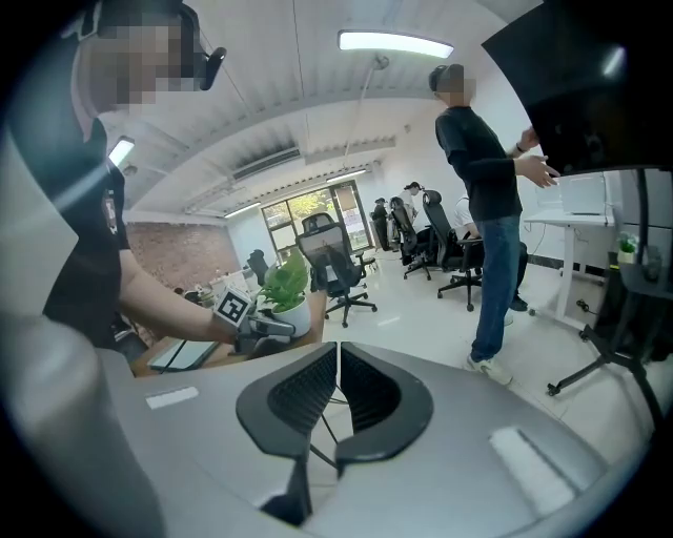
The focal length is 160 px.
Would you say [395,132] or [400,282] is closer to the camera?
[400,282]

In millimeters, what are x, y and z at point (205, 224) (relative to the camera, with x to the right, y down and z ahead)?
(-3894, -1112, 3741)

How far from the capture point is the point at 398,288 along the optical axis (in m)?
2.101

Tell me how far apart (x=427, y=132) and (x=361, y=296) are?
10.743 feet

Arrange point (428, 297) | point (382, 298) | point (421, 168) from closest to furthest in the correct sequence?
point (428, 297), point (382, 298), point (421, 168)

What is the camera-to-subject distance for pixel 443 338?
1048 mm

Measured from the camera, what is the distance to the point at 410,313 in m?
1.493

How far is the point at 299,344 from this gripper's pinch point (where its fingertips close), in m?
0.308

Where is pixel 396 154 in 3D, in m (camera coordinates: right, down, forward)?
(1.503, -2.807, 3.533)

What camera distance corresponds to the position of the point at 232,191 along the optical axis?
9.879ft

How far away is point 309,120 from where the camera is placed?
206.5cm

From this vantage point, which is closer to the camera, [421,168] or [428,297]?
[428,297]

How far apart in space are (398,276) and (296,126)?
304.0 cm

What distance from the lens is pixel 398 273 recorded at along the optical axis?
2.596 m

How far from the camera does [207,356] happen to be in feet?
1.181

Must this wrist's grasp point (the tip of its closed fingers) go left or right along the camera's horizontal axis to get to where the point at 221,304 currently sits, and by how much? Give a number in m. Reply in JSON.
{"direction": "left", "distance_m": 0.234}

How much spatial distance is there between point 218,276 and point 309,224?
3.989m

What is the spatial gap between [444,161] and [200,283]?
581.5cm

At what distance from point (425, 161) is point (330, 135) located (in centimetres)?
200.2

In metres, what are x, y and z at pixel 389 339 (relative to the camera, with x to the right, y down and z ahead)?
(0.434, 0.669, 1.251)

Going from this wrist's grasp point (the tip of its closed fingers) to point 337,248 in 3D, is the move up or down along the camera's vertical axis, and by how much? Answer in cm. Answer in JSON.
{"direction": "up", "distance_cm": 18.5}

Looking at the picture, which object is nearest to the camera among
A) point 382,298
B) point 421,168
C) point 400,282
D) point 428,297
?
point 428,297

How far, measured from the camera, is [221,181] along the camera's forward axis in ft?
9.213

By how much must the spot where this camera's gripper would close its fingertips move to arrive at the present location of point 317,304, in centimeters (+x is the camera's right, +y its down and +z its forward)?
(-7.9, 10.9, 49.4)

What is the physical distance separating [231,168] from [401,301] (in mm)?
3838

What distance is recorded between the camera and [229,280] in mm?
3827
